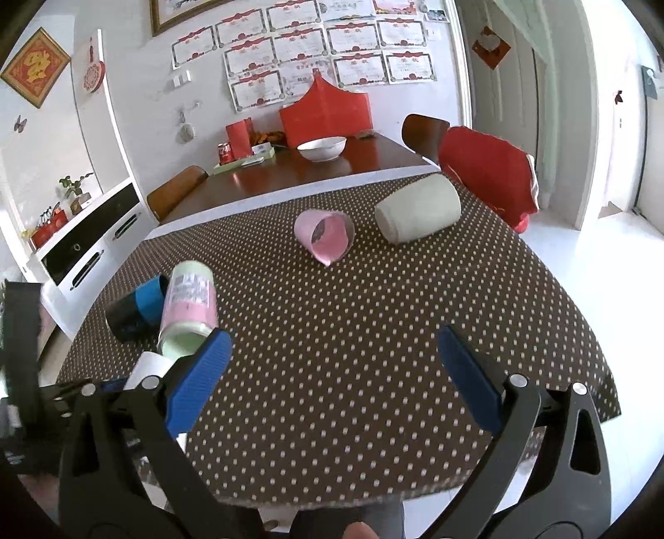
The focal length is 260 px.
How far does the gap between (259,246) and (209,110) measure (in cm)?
119.2

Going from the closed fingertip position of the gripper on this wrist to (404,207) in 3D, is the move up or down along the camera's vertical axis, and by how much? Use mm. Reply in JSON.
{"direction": "up", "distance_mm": 99}

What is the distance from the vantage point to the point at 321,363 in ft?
0.74

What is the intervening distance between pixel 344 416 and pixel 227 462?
112 mm

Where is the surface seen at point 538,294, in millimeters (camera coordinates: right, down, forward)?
(238, 45, 224)

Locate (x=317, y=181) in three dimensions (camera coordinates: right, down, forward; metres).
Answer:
(-0.040, -0.183, 0.616)

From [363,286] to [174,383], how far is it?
0.828 feet

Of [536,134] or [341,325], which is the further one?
[536,134]

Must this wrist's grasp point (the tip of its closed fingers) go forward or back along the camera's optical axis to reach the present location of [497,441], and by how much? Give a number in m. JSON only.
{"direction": "back", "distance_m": 0.088}

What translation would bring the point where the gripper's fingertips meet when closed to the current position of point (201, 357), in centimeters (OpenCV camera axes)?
(-5.1, 0.2, -4.7)

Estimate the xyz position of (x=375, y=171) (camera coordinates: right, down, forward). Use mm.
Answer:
(110, -220, 633)

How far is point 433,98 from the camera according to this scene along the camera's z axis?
3.849 ft

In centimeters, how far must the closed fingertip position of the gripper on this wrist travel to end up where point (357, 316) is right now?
14.1

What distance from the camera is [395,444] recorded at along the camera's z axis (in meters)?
0.15

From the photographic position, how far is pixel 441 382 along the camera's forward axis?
18.5 cm

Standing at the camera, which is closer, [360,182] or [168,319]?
[168,319]

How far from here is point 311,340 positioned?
25.0 cm

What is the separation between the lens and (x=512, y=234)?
0.32 metres

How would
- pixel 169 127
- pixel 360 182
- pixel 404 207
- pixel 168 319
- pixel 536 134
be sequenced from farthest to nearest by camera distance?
pixel 536 134 → pixel 169 127 → pixel 360 182 → pixel 404 207 → pixel 168 319

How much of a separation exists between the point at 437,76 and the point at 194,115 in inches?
54.56

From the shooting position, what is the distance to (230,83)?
1056 millimetres

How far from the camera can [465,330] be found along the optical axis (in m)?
0.22

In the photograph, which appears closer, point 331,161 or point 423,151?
point 331,161

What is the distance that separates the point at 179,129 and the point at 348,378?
5.101 ft

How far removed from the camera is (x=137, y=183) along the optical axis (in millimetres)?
1291

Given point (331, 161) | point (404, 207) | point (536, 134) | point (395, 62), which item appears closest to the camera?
point (404, 207)

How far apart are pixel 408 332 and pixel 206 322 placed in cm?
20.1
